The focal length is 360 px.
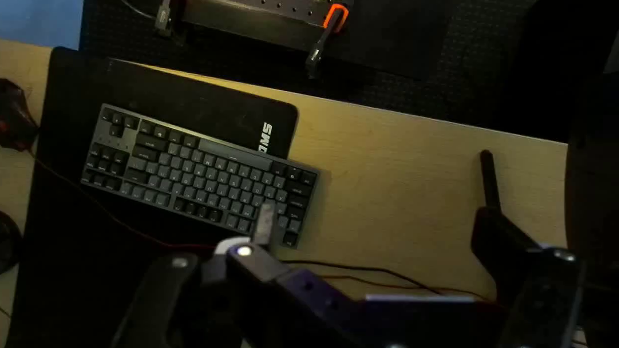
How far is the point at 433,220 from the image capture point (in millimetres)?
592

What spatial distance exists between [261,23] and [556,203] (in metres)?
0.56

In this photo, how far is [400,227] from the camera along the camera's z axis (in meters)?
0.59

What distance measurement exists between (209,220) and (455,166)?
0.40 metres

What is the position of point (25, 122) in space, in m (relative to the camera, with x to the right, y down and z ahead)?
(-0.443, -0.080, 0.570)

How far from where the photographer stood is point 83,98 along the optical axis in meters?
0.58

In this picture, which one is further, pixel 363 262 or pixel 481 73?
pixel 481 73

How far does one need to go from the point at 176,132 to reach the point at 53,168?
220 mm

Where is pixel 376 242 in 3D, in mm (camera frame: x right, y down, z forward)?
(110, 114, 598)

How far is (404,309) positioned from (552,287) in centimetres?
3.8

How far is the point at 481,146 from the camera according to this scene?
1.901 ft

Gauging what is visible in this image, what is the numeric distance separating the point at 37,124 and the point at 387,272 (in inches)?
24.24

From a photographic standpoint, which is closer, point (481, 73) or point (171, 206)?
point (171, 206)

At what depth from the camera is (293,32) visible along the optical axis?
1.933 ft

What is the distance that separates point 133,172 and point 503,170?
0.58 m

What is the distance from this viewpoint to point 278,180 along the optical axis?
56.9cm

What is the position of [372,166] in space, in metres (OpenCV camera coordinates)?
(0.102, -0.012, 0.585)

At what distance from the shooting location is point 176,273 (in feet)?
0.33

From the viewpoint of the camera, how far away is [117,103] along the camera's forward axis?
580 mm

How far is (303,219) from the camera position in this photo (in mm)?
578

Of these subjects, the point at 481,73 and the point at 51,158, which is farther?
the point at 481,73
